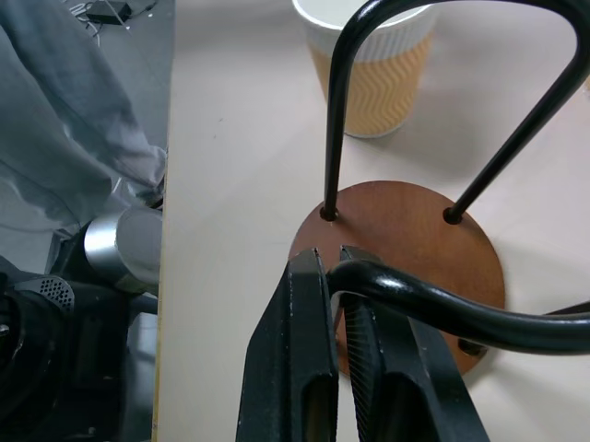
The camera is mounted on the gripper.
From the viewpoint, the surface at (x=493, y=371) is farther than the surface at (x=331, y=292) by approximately 8.8 cm.
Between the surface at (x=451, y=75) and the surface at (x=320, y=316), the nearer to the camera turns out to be the surface at (x=320, y=316).
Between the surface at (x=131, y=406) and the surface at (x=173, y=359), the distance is 19.8 cm.
